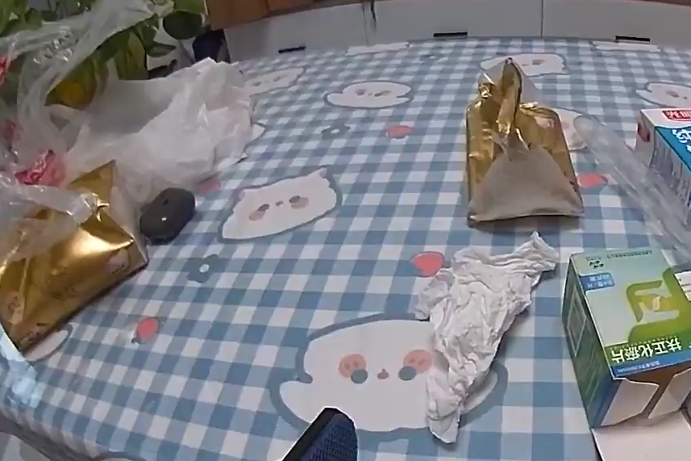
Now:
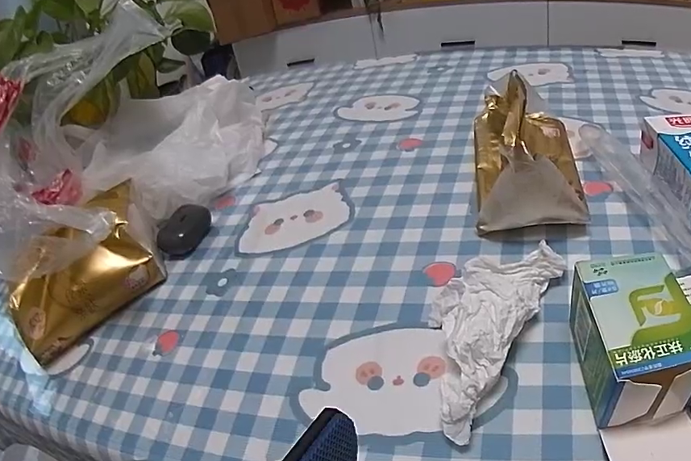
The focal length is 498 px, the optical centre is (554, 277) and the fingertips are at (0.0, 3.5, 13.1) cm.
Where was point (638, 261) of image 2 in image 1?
[635, 255]
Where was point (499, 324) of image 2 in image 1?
[489, 317]
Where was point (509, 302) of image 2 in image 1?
[500, 294]
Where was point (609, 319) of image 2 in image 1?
[605, 314]
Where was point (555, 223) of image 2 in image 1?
[549, 214]
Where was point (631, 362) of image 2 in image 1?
[628, 359]
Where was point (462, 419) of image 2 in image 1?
[449, 415]
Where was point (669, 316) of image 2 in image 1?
[667, 313]
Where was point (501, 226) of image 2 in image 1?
[492, 216]
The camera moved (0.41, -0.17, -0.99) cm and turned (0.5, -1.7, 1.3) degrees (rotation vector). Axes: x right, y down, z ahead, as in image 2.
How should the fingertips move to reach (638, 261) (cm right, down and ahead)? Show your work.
Match in image 1: (635, 255)
Lens distortion: small
Without the rotation = (635, 255) rotated by (-0.5, 1.7, -1.3) degrees = (650, 257)
Disparity in x = 650 - 638 = 12 px
Pixels from centre = 650 - 554 = 96 px
Depth = (focal length · move right - pixels from centre · move ahead) / disparity = (498 · 0.41 - 96 · (-0.99)) / 12 = (204.18 - (-95.04)) / 12 = 299.22 / 12 = 24.9 cm
Right of the camera = (x - centre x) · depth / focal length = (638 - 554) · 24.9 / 498 = 4.2 cm
Down from the camera = (y - centre y) · depth / focal length = (261 - 277) · 24.9 / 498 = -0.8 cm
Offset = (right, down, depth) - fingertips = (4.2, -0.8, 24.9) - (0.0, 3.5, 13.1) = (4.2, -4.3, 11.8) cm
Between the fingers? no
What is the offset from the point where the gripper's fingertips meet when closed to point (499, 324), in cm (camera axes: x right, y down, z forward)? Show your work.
Match in image 1: (489, 317)
Lens distortion: small
Without the rotation = (489, 317) rotated by (-0.5, 1.7, -1.3) degrees = (505, 323)
Disparity in x = 505 - 499 = 6 px, too small to triangulate
Estimated depth ≈ 25.4 cm
Right of the camera = (x - centre x) · depth / focal length = (499 - 554) · 25.4 / 498 = -2.8 cm
Down from the camera = (y - centre y) · depth / focal length = (324 - 277) · 25.4 / 498 = 2.4 cm
Offset = (right, down, depth) - fingertips = (-2.8, 2.4, 25.4) - (0.0, 3.5, 13.1) = (-2.8, -1.1, 12.3) cm
Between the fingers? no
